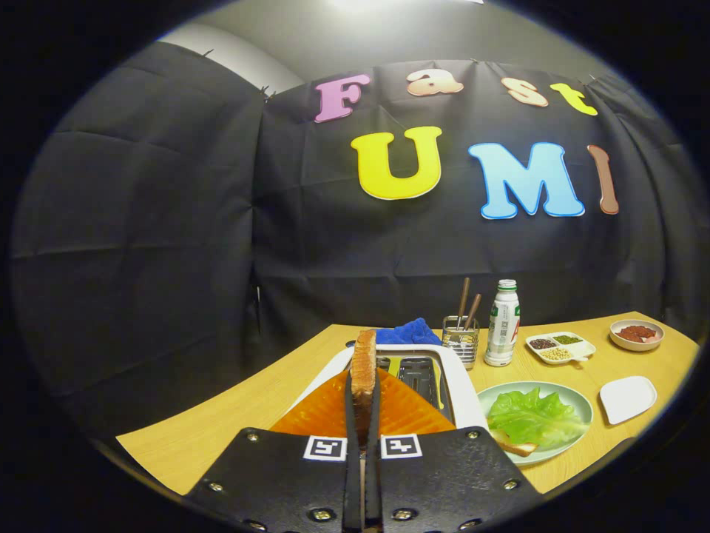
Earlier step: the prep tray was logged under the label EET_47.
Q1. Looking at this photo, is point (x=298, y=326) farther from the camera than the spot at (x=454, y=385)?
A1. yes

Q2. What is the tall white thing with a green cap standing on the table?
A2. It is a bottle.

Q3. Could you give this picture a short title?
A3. Gripper at a food-filled table

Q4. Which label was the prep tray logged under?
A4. EET_47

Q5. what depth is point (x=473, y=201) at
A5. about 25.4 inches

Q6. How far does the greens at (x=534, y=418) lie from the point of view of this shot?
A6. about 7.3 inches

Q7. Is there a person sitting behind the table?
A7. No, nobody is there.

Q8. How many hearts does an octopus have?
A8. Three

